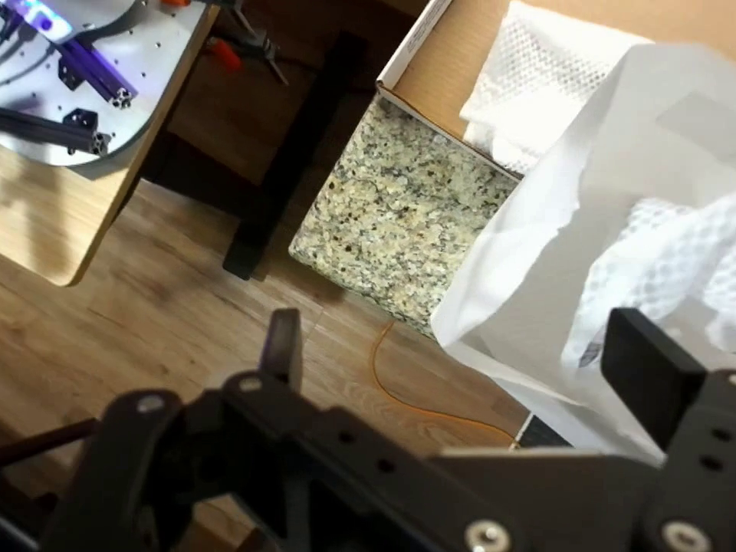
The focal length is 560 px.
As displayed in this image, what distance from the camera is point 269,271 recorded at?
4.611ft

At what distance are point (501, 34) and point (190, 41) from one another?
0.358m

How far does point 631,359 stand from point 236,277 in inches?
52.37

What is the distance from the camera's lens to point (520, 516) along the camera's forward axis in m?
0.083

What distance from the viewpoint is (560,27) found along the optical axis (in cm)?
52.6

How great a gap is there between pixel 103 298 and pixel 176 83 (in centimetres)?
96.4

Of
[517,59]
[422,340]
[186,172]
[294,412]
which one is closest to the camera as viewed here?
[294,412]

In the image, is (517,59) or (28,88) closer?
(517,59)

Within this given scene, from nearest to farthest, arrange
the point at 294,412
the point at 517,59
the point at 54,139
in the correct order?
1. the point at 294,412
2. the point at 517,59
3. the point at 54,139

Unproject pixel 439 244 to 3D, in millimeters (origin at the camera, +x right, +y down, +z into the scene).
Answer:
(71, -32, 560)

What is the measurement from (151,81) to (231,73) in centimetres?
84.9

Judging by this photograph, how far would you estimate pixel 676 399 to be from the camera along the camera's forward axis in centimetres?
12.9

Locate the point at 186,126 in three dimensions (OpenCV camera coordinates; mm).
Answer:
(-471, -389, 1447)

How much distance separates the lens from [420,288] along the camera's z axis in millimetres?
560

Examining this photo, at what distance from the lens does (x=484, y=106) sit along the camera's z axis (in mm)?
523

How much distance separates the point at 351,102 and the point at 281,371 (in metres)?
1.334

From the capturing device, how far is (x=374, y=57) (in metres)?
1.385

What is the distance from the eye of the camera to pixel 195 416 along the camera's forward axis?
4.40 inches

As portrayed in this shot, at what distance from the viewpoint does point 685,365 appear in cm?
12.9

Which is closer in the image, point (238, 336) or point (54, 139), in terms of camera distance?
point (54, 139)

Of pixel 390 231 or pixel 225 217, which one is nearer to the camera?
pixel 390 231

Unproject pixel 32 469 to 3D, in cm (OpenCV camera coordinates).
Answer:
(-88.5, 51.1, 145.9)

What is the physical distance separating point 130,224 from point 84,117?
85.5 centimetres
